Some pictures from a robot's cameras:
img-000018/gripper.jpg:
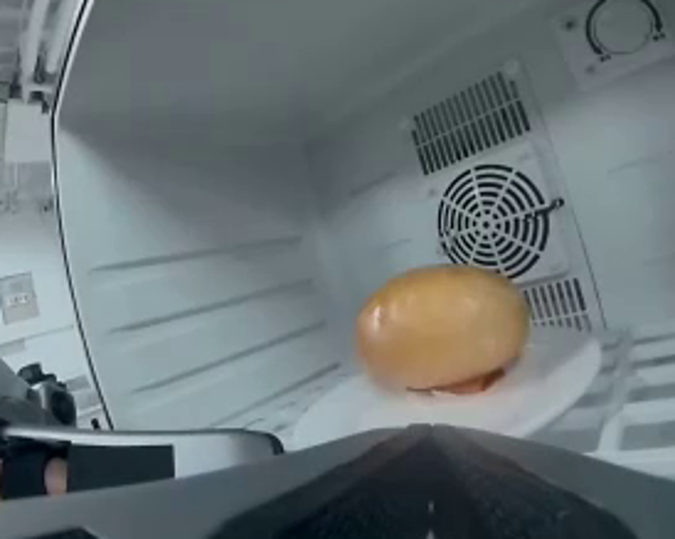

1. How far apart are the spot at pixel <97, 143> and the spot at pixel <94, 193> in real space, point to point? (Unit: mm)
Approx. 36 mm
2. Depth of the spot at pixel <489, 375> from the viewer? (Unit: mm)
Approx. 160 mm
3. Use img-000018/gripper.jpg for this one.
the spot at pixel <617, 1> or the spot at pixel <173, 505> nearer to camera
The spot at pixel <173, 505>
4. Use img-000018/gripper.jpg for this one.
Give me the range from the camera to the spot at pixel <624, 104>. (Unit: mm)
Approx. 163 mm
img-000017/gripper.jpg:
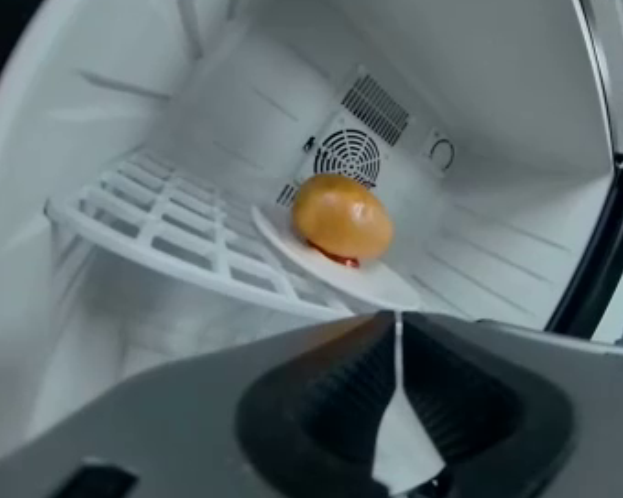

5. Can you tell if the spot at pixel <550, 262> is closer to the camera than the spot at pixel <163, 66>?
No
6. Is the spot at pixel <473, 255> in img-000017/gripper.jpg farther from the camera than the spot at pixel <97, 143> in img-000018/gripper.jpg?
Yes
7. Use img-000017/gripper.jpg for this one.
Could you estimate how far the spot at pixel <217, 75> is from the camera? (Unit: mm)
Approx. 223 mm
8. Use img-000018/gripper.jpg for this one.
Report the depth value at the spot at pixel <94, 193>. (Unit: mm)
Approx. 245 mm
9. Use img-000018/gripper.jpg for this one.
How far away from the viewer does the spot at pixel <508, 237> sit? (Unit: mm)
Approx. 231 mm
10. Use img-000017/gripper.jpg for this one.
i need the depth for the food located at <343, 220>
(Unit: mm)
Approx. 201 mm
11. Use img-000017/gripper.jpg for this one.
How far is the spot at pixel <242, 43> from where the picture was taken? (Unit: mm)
Approx. 214 mm
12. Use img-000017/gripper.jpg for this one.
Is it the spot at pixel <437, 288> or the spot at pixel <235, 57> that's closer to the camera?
The spot at pixel <235, 57>
